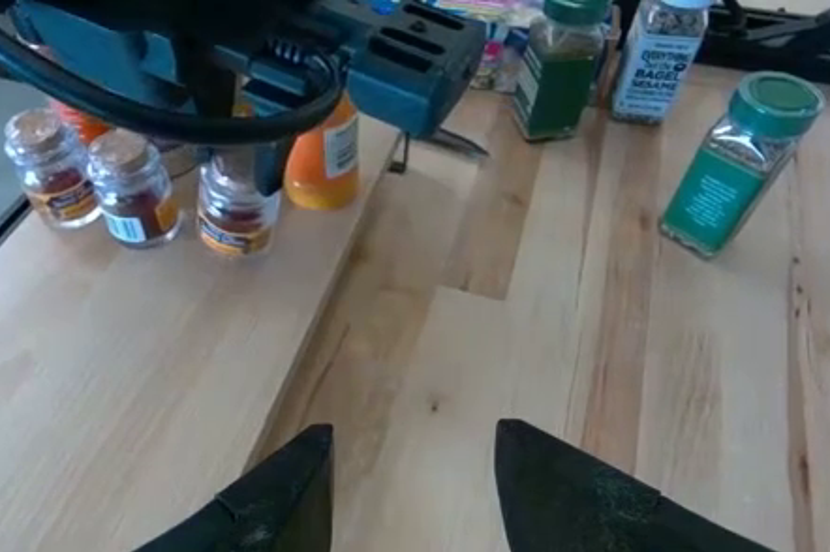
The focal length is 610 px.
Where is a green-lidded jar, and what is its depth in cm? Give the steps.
Position in the image: (776, 104)
Endpoints: (706, 138), (772, 181)
Size in pixels = √((772 - 706)² + (181 - 138)²) = 79 px
True size ≈ 4.5 cm
Depth = focal length × true size / size in pixels = 610 × 4.5 / 79 = 34.7 cm
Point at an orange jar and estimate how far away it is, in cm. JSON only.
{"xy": [322, 162], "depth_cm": 34.2}
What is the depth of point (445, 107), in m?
0.199
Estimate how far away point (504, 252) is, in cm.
41.3
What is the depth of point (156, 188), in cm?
33.1
